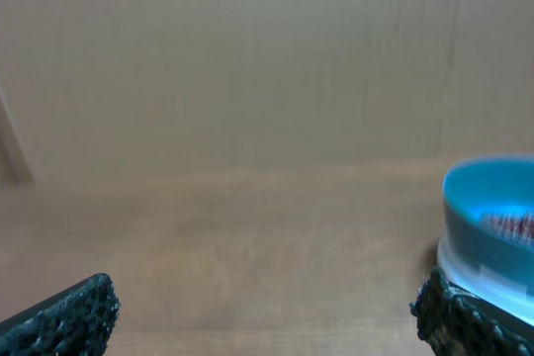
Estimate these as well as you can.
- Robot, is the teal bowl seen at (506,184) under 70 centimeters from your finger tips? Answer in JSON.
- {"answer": true}
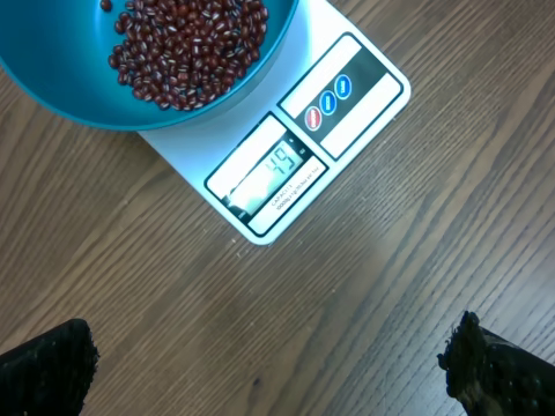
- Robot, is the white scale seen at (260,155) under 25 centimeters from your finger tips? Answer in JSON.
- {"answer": true}
